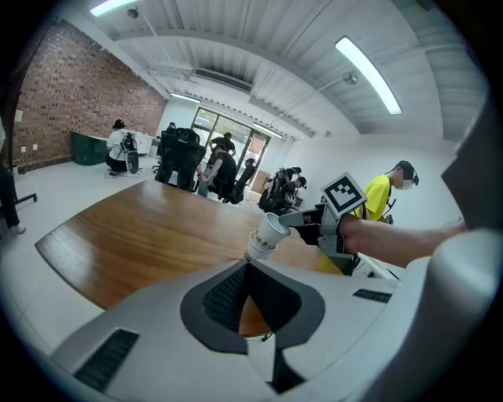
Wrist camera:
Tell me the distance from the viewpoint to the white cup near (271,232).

~244 mm

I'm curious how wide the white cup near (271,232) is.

~70 mm

